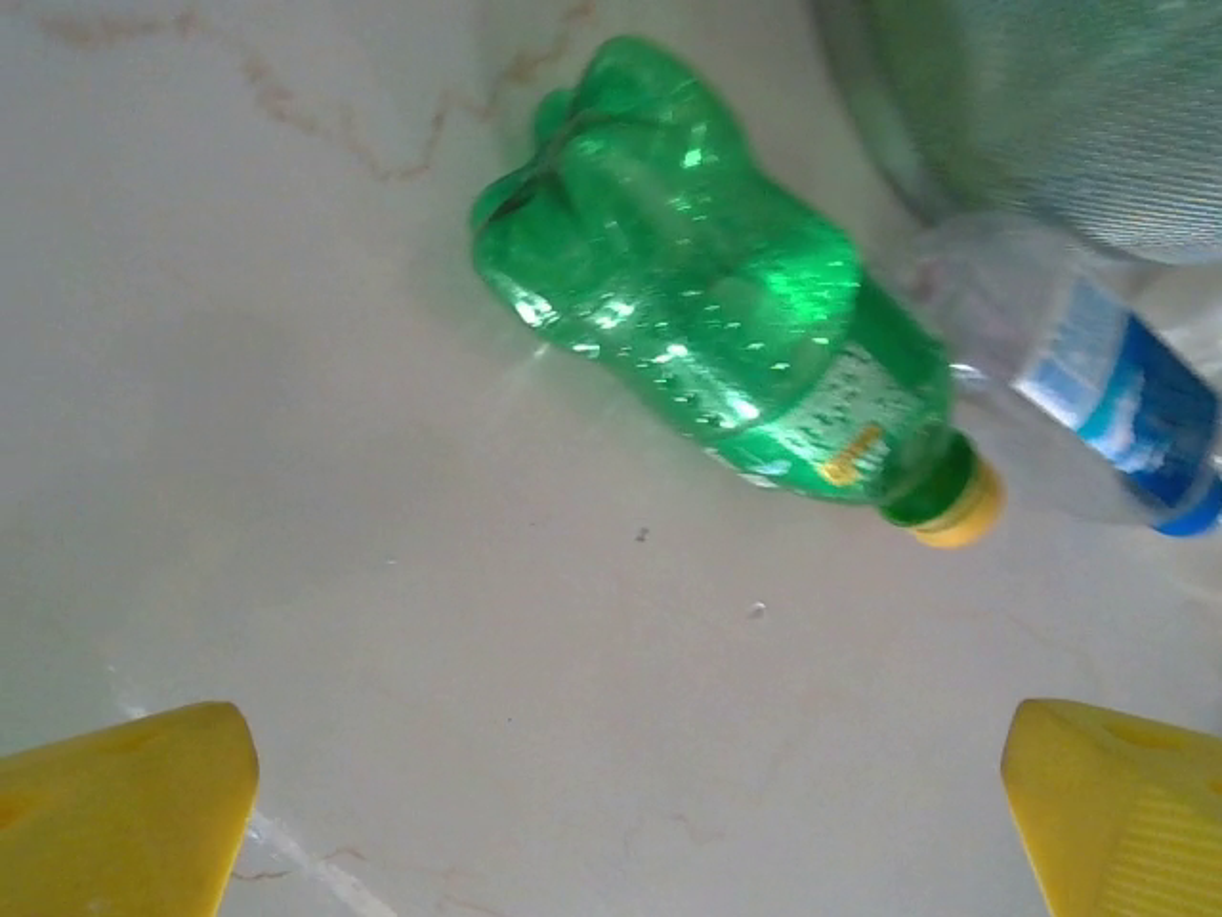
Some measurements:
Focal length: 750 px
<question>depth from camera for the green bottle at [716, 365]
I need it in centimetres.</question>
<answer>15.3 cm or so.</answer>
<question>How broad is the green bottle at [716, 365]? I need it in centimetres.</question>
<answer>Somewhere near 5.4 cm.</answer>
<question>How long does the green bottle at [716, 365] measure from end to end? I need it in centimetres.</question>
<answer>Around 14.5 cm, longest side.</answer>
